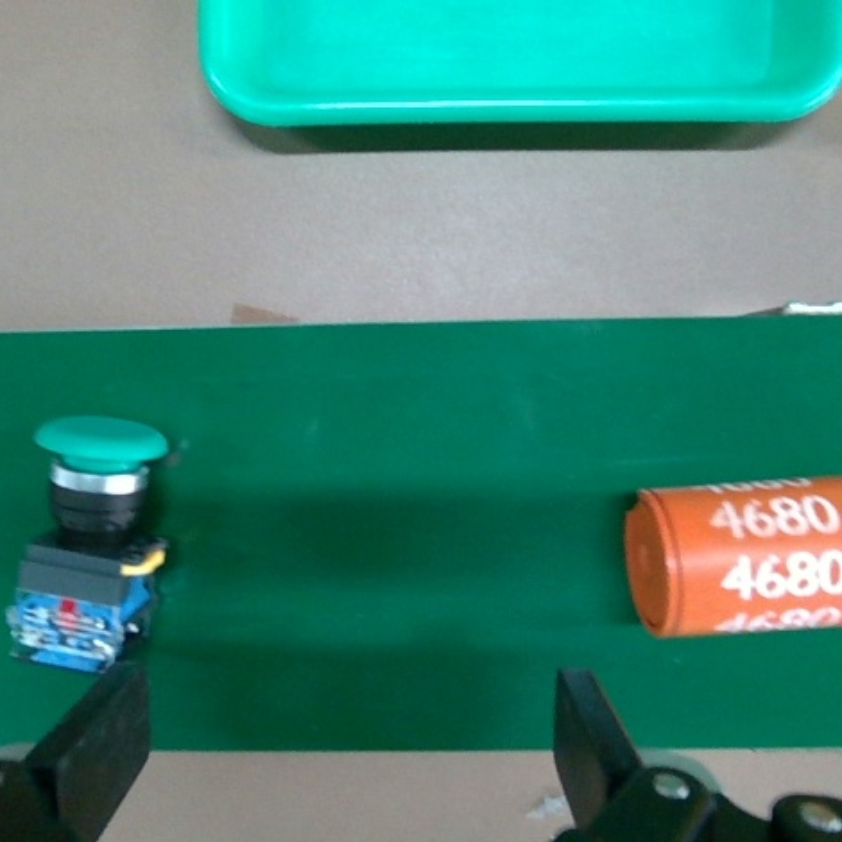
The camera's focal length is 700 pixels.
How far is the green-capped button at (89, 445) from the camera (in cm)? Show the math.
True size ~ 3.9 cm
Endpoints: (40, 445), (167, 445)
Apparent size = 167 - 40 = 127 px
Distance = focal length * true size / apparent size = 700 * 3.9 / 127 = 21.5 cm
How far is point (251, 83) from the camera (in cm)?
27.9
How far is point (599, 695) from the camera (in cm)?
13.3
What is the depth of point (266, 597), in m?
0.239
